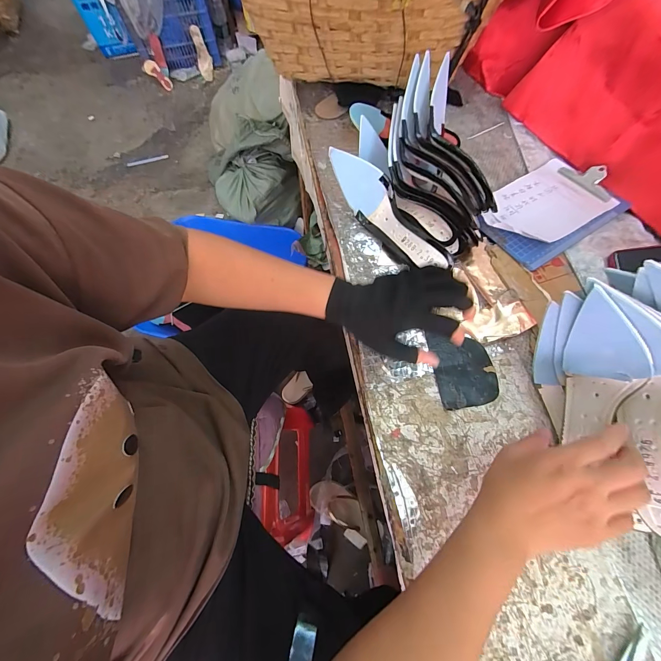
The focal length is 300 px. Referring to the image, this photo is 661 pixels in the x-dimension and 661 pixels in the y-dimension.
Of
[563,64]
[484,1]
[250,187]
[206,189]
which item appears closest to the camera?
[484,1]

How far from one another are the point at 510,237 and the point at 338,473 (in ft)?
2.827

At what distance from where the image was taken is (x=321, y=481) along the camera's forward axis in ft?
3.243

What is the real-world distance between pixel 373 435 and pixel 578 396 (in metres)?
0.238

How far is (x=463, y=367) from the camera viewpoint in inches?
15.95

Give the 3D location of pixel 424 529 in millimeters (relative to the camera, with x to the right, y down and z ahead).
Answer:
(103, 219, 334)

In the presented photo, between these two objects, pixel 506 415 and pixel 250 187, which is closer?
pixel 506 415

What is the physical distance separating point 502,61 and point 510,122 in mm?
130

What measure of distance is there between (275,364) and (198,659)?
404 mm

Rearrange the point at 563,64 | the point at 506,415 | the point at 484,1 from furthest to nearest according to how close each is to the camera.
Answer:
the point at 563,64 > the point at 484,1 > the point at 506,415

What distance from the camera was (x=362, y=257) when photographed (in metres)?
0.479

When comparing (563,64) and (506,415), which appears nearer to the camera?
(506,415)

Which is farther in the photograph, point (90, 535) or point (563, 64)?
point (563, 64)

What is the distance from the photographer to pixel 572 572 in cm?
32.1

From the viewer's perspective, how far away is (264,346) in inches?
23.67

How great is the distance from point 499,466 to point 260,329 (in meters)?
0.449

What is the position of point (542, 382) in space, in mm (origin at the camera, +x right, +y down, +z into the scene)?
(267, 66, 381)

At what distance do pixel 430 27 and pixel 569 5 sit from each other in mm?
199

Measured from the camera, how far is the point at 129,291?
283 millimetres

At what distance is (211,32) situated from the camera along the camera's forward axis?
1798 mm

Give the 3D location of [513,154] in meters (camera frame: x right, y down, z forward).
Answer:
(0.334, -0.321, 0.553)

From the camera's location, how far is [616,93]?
1.496 feet

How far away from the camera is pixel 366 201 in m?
0.472
